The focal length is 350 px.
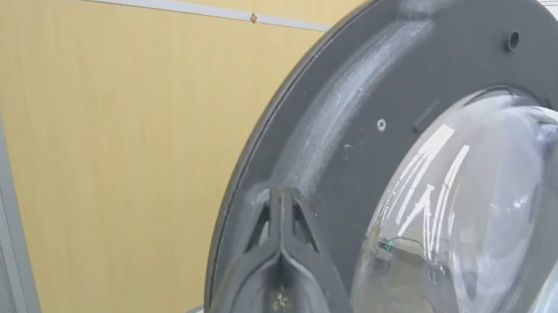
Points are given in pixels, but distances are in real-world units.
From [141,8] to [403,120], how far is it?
0.59m

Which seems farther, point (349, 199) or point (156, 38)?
point (156, 38)

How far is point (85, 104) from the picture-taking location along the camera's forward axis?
608 mm

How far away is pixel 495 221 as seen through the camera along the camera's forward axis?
0.23 meters

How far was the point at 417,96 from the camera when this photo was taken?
0.23 metres

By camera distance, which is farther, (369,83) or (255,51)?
(255,51)

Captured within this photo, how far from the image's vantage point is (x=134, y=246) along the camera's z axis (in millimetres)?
716

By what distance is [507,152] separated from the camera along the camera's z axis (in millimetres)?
239

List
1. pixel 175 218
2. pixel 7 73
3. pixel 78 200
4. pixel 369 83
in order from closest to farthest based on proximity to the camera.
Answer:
pixel 369 83, pixel 7 73, pixel 78 200, pixel 175 218

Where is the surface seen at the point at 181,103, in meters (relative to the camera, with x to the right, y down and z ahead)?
(-0.201, -0.109, 0.742)

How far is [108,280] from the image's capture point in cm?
68.7

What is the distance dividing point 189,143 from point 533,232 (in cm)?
65.5

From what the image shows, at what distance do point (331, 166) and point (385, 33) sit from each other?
3.65 inches

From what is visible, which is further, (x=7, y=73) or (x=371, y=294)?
(x=7, y=73)

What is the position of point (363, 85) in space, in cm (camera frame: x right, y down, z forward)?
(5.1, -4.2, 21.2)

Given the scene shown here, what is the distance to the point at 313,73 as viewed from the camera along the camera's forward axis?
21.3cm

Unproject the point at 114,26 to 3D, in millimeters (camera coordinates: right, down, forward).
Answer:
(-284, -223, 622)

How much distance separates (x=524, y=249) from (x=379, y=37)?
18.3 centimetres

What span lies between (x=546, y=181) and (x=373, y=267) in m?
0.15

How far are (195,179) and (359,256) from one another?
2.046 feet

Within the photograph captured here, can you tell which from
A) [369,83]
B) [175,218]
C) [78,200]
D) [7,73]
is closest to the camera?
[369,83]

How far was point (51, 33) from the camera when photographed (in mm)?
556

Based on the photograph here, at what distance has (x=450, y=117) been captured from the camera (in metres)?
0.24
